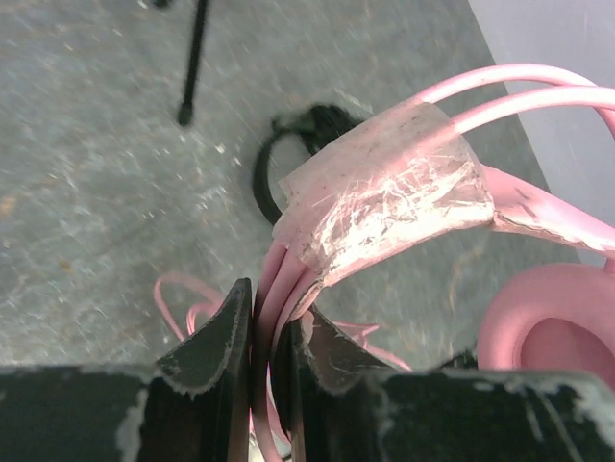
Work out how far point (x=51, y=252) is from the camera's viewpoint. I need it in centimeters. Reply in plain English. It's roughly 38.1 centimetres from the lens.
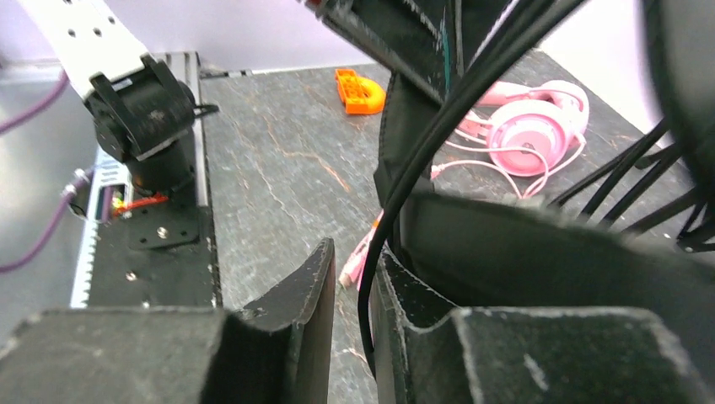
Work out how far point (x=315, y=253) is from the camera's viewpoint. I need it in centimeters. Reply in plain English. It's roughly 12.3 centimetres from the lens.
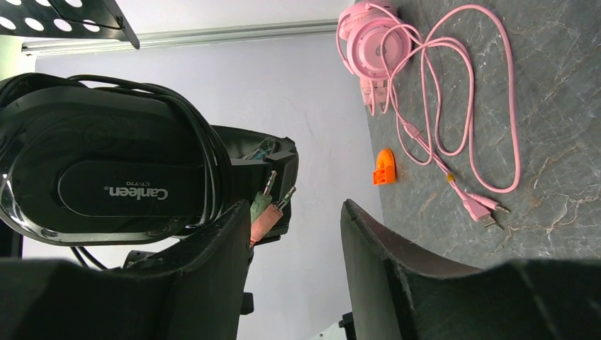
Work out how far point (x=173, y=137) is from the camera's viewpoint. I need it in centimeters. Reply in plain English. It's roughly 13.8 centimetres from the lens.
